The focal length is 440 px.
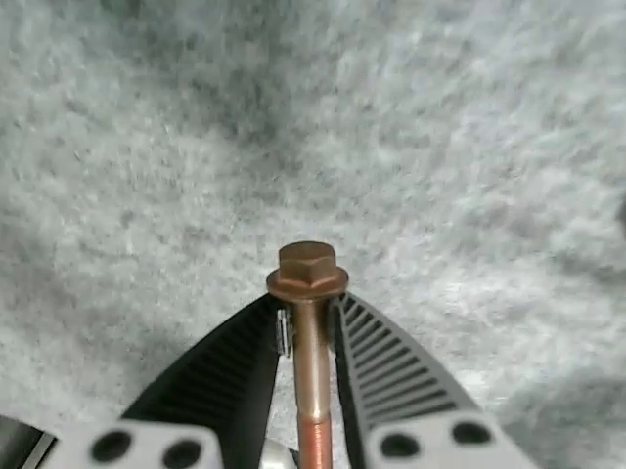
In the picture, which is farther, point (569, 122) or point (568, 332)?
point (568, 332)

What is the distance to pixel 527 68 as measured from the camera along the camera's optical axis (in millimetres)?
123

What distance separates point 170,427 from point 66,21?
4.61 inches

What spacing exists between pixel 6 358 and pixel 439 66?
0.24 metres

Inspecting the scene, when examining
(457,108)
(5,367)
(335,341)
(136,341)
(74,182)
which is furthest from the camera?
(5,367)

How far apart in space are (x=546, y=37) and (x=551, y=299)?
3.75 inches

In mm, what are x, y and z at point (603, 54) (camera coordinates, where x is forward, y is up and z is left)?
(119, 49, -78)

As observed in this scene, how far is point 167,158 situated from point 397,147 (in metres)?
0.08

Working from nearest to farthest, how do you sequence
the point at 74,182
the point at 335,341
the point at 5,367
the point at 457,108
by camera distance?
1. the point at 335,341
2. the point at 457,108
3. the point at 74,182
4. the point at 5,367

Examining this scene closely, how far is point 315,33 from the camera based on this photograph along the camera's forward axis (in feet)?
0.40

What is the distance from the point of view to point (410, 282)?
17.0cm

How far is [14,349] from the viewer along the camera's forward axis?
221mm

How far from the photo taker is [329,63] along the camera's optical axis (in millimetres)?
127

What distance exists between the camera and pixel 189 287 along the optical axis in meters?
0.18

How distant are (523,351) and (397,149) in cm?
10.6

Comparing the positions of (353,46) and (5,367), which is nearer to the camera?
(353,46)

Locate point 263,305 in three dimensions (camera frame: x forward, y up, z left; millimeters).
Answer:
(120, -19, 13)

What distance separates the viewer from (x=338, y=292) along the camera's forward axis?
11.8 centimetres

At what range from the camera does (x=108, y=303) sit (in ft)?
0.64

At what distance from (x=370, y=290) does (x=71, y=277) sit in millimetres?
126

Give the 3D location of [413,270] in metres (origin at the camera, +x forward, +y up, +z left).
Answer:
(0.166, -0.013, -0.038)

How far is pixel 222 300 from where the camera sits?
18.6 cm
